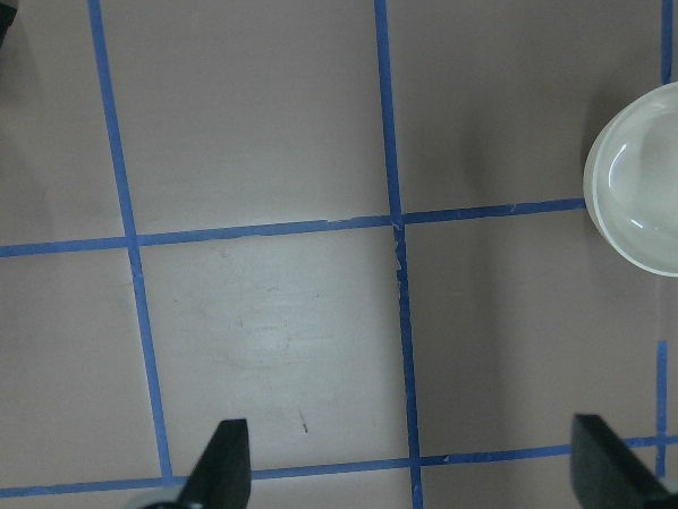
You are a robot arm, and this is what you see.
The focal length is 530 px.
Prompt: What is the bowl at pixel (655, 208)'s position relative to the fingertips, in the tool frame? (Unit: m) Format: JSON Positive means left and down and forward.
Response: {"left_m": -0.245, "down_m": -0.050, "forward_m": 0.321}

